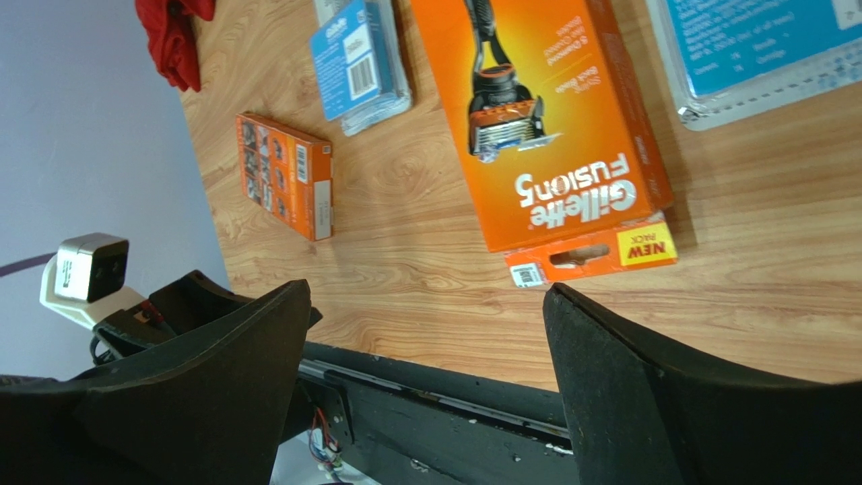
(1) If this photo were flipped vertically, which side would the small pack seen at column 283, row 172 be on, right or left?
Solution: left
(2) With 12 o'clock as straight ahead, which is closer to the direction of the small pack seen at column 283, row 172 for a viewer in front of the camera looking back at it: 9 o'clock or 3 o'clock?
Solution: 3 o'clock
